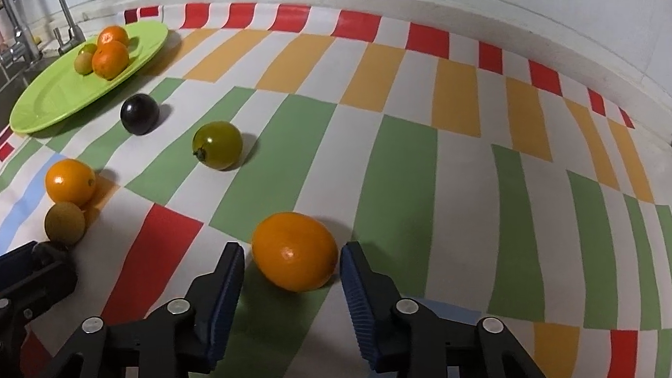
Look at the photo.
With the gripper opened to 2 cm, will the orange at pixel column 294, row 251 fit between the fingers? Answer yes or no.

no

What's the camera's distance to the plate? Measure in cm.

26.3 cm

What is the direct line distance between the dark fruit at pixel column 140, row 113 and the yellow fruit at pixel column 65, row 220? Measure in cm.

9.2 cm

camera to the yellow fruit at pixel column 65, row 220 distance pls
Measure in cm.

12.9 cm

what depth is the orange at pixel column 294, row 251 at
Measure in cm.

10.5 cm

